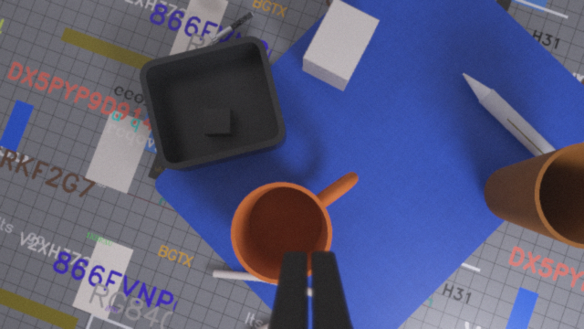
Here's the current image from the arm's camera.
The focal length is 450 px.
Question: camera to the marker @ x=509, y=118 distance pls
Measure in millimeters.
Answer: 399 mm.

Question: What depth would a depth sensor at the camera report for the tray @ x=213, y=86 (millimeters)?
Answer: 418 mm.

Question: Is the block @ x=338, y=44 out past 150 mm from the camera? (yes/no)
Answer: Yes.

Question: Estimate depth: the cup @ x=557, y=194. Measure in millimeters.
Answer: 380 mm.

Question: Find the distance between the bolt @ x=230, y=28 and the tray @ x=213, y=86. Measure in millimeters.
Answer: 55 mm.

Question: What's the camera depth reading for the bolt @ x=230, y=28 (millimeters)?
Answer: 416 mm.

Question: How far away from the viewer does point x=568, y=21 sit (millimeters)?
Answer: 420 mm.

